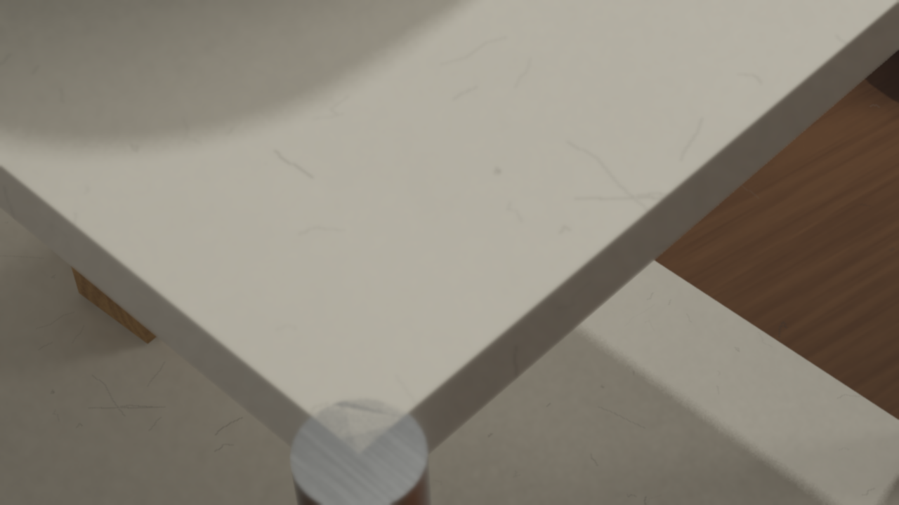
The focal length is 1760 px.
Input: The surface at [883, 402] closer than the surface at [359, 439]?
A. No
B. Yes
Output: A. No
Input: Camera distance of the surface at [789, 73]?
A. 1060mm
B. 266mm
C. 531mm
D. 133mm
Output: B. 266mm
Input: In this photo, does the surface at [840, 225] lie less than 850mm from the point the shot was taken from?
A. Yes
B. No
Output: A. Yes
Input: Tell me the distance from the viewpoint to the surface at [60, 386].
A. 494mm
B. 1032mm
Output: A. 494mm
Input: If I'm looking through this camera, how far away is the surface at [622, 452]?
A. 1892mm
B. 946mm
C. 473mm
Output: C. 473mm
